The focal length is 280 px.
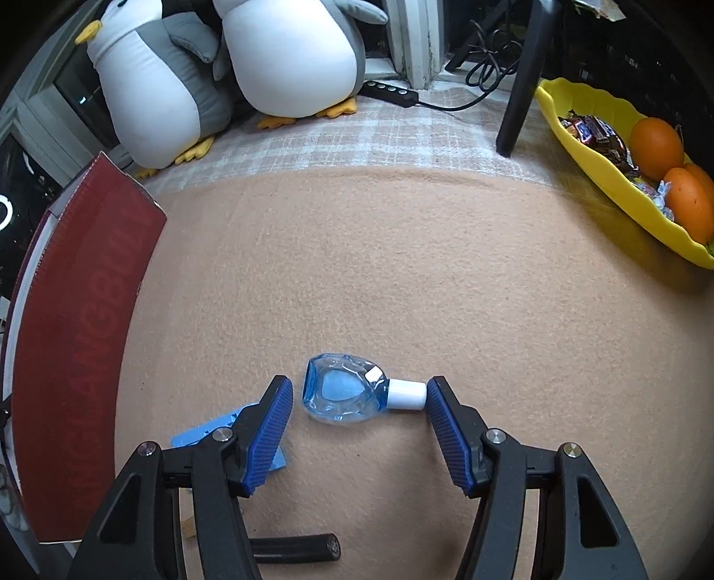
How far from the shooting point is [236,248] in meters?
0.177

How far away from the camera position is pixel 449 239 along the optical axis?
0.153 meters

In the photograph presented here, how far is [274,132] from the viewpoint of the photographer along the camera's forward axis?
0.751 ft

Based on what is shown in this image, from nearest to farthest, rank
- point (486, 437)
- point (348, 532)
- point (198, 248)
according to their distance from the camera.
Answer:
point (486, 437), point (348, 532), point (198, 248)

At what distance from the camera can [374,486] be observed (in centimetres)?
11.4

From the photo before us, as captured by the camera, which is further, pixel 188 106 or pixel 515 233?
pixel 188 106

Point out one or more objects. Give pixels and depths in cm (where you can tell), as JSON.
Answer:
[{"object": "yellow tray", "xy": [602, 174]}, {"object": "white cap", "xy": [407, 395], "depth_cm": 11.5}, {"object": "black cylinder", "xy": [294, 546]}]

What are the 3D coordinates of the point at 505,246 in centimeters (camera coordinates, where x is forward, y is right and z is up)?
(14.5, 8.8, 3.8)

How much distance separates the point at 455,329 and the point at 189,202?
0.251 metres

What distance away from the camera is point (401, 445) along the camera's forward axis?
120mm

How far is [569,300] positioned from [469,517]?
0.132m

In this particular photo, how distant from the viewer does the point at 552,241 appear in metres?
0.141

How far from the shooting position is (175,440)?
5.22 inches

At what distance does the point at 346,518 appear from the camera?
11.0cm

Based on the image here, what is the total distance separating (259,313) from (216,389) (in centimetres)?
5.4

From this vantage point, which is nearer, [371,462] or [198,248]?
[371,462]

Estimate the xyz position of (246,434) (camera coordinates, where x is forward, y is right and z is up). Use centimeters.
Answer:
(7.6, -3.5, -4.0)

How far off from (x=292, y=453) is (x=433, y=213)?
0.526 feet
